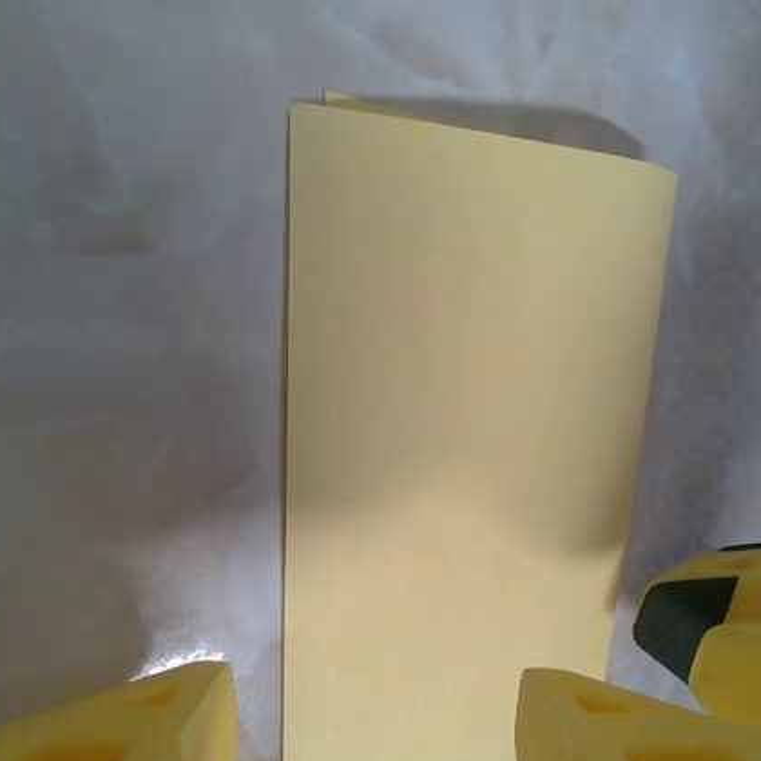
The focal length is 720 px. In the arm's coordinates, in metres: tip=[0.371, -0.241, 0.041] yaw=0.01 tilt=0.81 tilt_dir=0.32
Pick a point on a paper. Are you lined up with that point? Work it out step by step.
Paper: pixel (475, 272)
Going straight down, the gripper lands at: (262, 632)
Error right in the image ≈ 0.047 m
Error up in the image ≈ 0.055 m
Image right, in the arm's axes = (cos(yaw), sin(yaw)) = (cos(0.01), sin(0.01)) = (1.000, 0.010)
Image up, in the arm's axes = (-sin(yaw), cos(yaw)) = (-0.010, 1.000)
Move = error right × image right + error up × image up = 0.047 × (1.000, 0.010) + 0.055 × (-0.010, 1.000) = (0.046, 0.055) m
New position = tip + move = (0.371, -0.241) + (0.046, 0.055) = (0.417, -0.186) m
Length of the move = √(0.046² + 0.055²) = 0.072 m
Lined up (within 0.02 m)? 0.072 ≥ 0.02, so no
